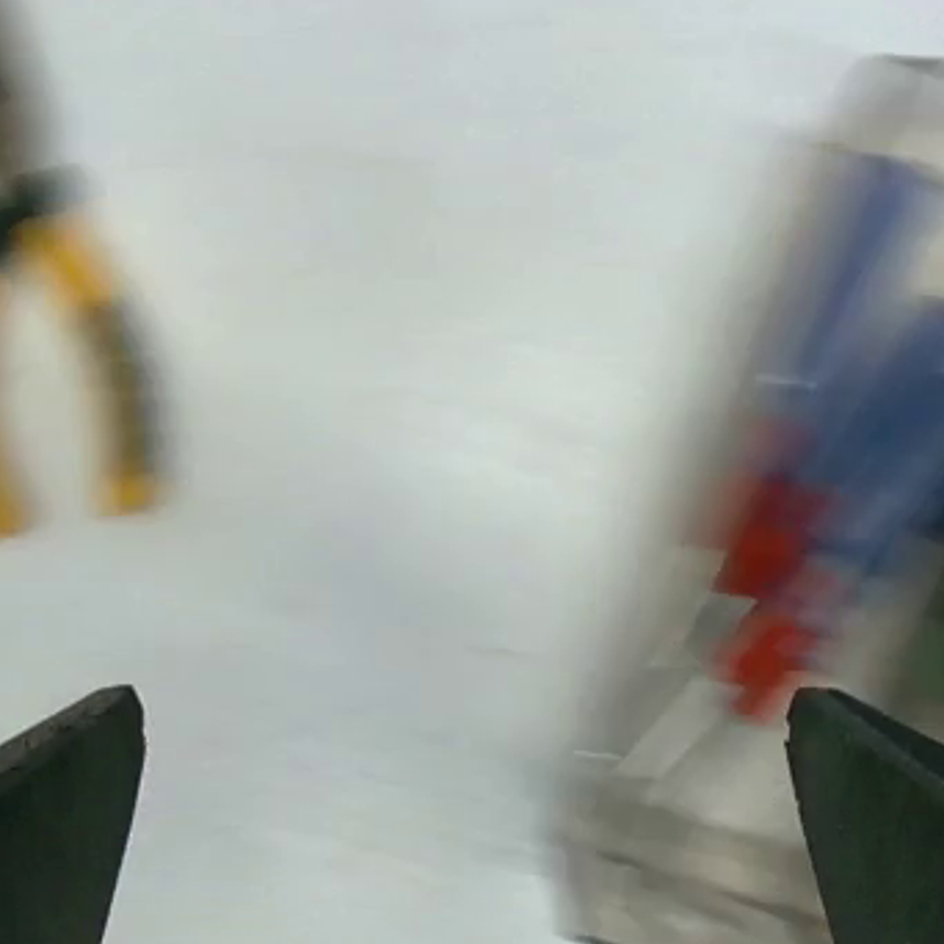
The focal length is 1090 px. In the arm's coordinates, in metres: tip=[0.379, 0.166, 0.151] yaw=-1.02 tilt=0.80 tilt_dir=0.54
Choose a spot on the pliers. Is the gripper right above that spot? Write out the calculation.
Pliers: at (6, 200)
Where the gripper would land: (465, 601)
Offset right in the picture ≈ -0.128 m
Offset up in the picture ≈ 0.115 m
Picture right, in the arm's axes = (cos(yaw), sin(yaw)) = (cos(-1.02), sin(-1.02)) = (0.523, -0.852)
Picture up, in the arm's axes = (-sin(yaw), cos(yaw)) = (0.852, 0.523)
Move = offset right · picture right + offset up · picture up = -0.128 · (0.523, -0.852) + 0.115 · (0.852, 0.523) = (0.031, 0.169) m
New position = tip + move = (0.379, 0.166) + (0.031, 0.169) = (0.410, 0.335) m
Distance to move = √(0.031² + 0.169²) = 0.172 m
Lined up (within 0.02 m)? 0.172 ≥ 0.02, so no
